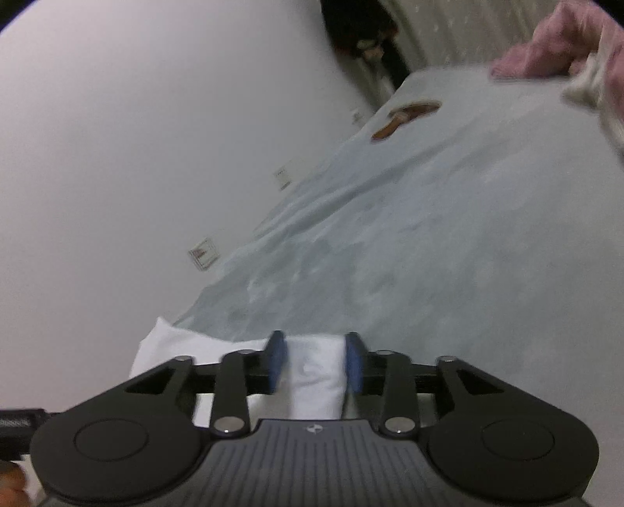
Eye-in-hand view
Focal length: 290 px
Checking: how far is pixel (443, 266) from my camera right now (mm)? 197 mm
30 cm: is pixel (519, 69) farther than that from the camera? yes
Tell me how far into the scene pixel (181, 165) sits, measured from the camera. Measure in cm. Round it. 93 cm
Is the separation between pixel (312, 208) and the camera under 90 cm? yes
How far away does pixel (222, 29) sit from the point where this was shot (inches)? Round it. 39 in
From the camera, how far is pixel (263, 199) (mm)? 1219 mm
